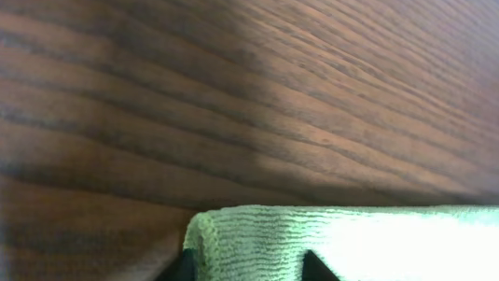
The cloth near column 438, row 264: still ahead of the fingertips after they advance 3 cm in the direction they face?
a: No
b: Yes

b

Please state the horizontal and vertical adjustment that aligns the gripper's axis with the cloth near column 438, row 264.
a: left by 11.2 cm and up by 5.9 cm
b: left by 11.2 cm and down by 5.9 cm
c: right by 11.2 cm and down by 5.9 cm
d: right by 11.2 cm and up by 5.9 cm

c

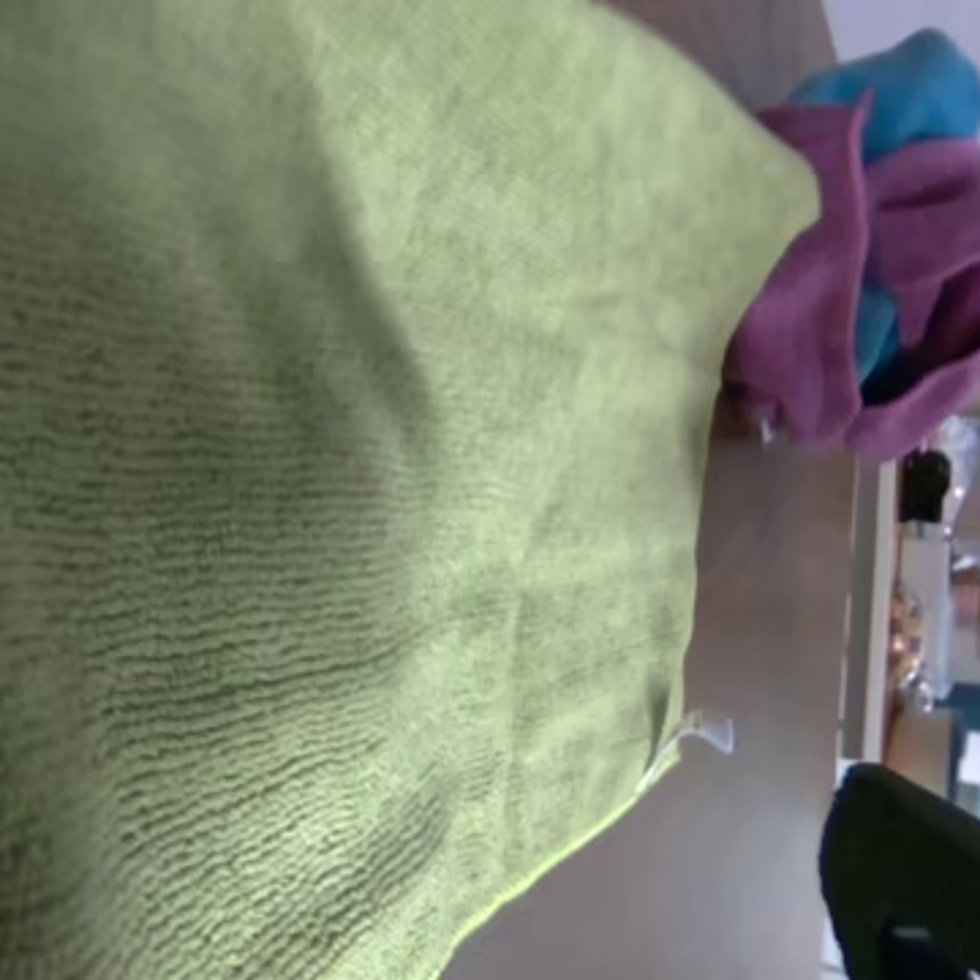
The cloth near column 973, row 246: still ahead of the fingertips after they advance 20 cm in the direction they face?
a: Yes
b: No

a

Please state the horizontal and vertical adjustment that aligns the gripper's axis with the cloth near column 973, row 246.
a: left by 22.7 cm and up by 0.6 cm
b: right by 22.7 cm and up by 0.6 cm

b

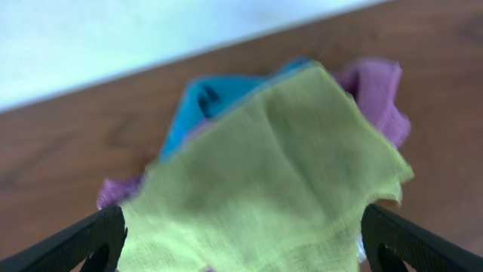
The cloth near column 249, row 205: still ahead of the fingertips after they advance 3 cm in the direction they face?
a: No
b: Yes

b

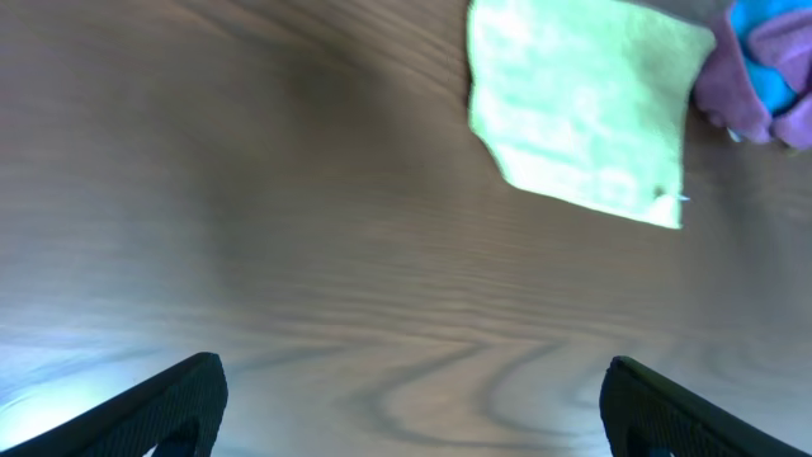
The cloth near column 585, row 64: still ahead of the fingertips after they advance 70 cm in the direction they face?
a: No
b: Yes

a

